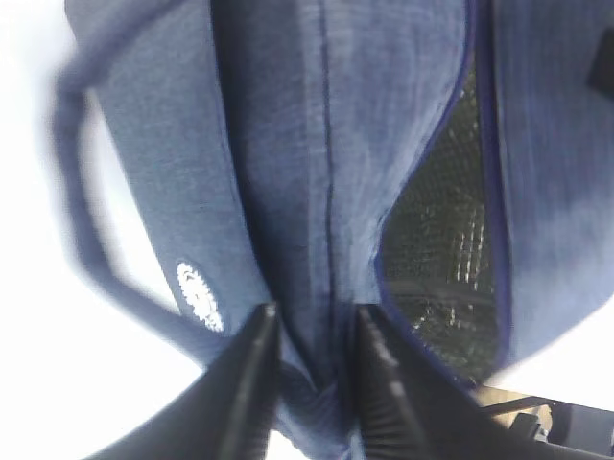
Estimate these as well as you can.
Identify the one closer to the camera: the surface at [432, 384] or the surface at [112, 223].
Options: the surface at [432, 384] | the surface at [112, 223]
the surface at [432, 384]
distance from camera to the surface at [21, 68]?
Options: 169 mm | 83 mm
169 mm
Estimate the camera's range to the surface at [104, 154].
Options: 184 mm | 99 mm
184 mm
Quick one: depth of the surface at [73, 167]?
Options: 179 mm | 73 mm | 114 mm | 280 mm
179 mm
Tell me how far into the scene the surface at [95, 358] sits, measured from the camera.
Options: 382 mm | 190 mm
190 mm
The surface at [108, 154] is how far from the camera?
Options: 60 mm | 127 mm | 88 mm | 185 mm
185 mm
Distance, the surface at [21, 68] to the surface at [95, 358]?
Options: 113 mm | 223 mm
113 mm
